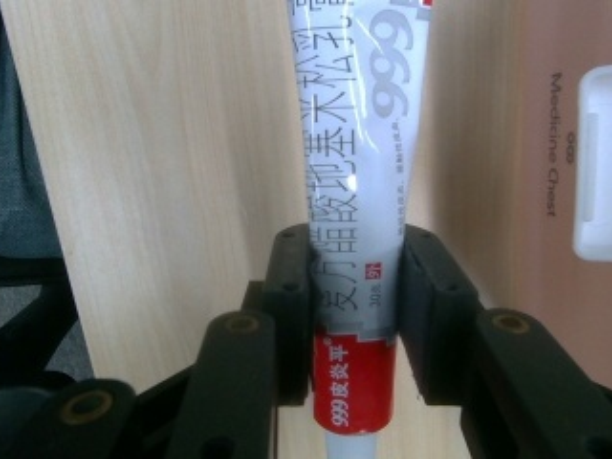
i need the depth for the ointment tube at (x=354, y=173) -> approx. 8.3 centimeters
Which is the closer of the two, pixel (x=331, y=322) or pixel (x=159, y=52)? -> pixel (x=331, y=322)
Find the depth of pixel (x=553, y=169). -> approx. 15.9 centimeters
